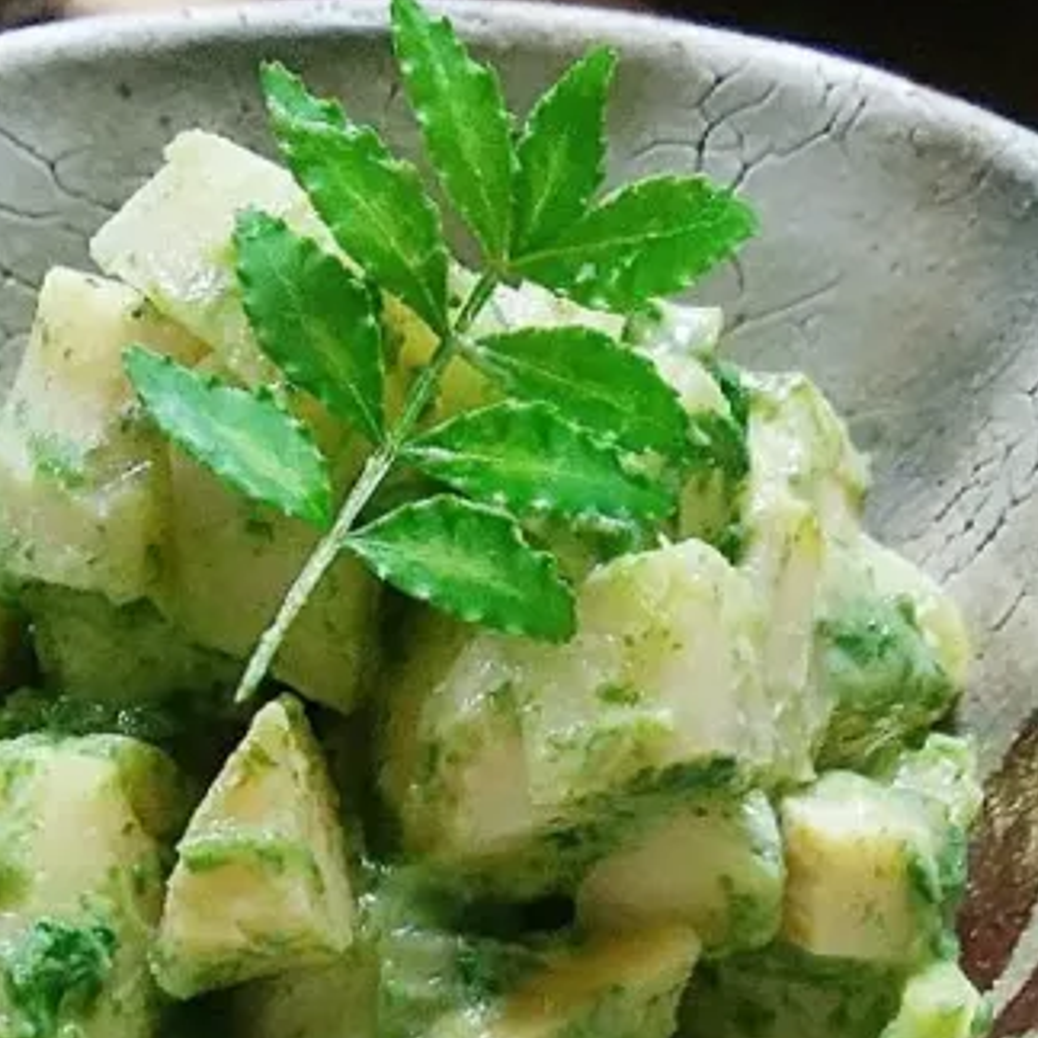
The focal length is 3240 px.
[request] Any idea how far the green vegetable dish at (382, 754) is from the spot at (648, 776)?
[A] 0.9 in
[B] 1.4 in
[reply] A
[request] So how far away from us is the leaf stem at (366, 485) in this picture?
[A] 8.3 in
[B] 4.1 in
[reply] A
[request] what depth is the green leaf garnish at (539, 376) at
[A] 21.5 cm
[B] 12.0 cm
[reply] A
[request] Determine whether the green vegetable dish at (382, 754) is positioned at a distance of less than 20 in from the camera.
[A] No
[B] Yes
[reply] B
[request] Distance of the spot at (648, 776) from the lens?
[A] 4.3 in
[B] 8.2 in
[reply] B
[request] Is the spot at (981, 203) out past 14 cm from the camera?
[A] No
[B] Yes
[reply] B
